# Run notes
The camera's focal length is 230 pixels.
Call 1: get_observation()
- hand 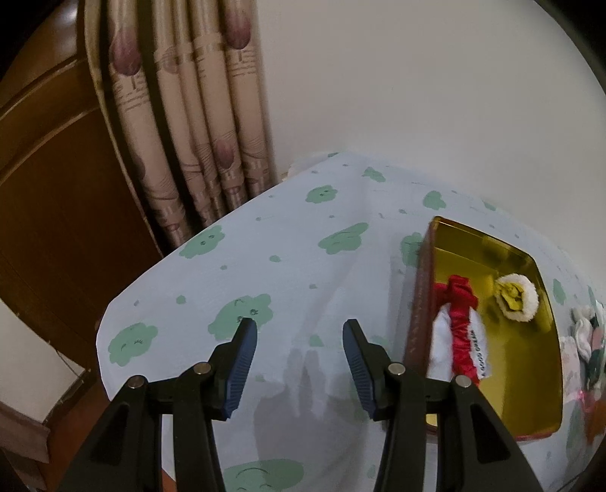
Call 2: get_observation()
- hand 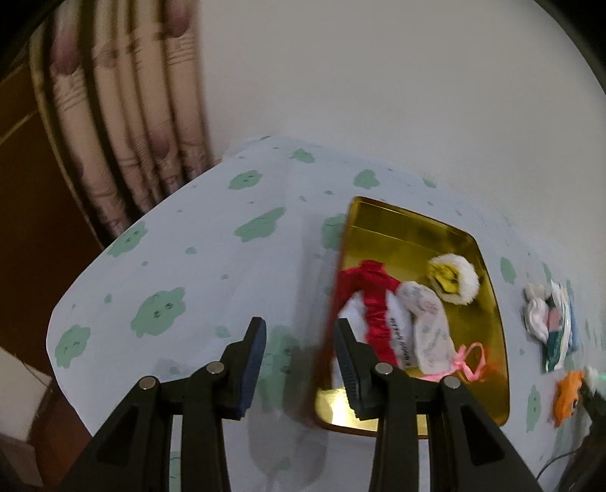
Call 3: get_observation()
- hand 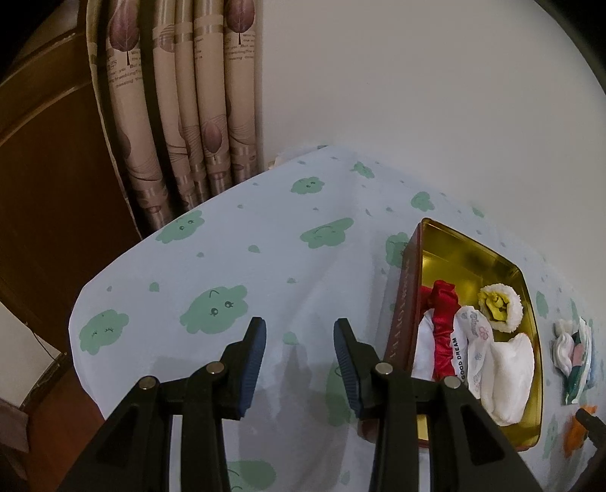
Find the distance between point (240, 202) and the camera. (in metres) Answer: 0.301 m
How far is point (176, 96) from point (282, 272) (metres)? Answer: 0.488 m
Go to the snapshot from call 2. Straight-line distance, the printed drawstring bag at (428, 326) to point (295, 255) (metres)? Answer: 0.147 m
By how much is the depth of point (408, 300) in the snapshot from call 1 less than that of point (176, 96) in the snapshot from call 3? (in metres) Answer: 0.155 m
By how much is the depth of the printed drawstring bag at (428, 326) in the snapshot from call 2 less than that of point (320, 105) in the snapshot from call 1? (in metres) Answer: 0.298 m
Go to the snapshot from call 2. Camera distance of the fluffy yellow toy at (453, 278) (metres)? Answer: 0.211 m
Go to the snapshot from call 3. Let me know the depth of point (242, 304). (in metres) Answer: 0.196 m
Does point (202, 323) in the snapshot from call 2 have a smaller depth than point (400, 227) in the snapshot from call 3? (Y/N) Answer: Y
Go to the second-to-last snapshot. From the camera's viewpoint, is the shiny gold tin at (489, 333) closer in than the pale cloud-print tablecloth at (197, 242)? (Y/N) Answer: Y
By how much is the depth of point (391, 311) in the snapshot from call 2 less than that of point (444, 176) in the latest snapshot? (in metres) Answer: 0.199 m
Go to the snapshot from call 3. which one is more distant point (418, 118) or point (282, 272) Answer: Point (418, 118)
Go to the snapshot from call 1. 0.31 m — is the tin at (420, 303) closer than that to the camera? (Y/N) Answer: Y
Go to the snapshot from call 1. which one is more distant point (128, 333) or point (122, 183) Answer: Point (122, 183)
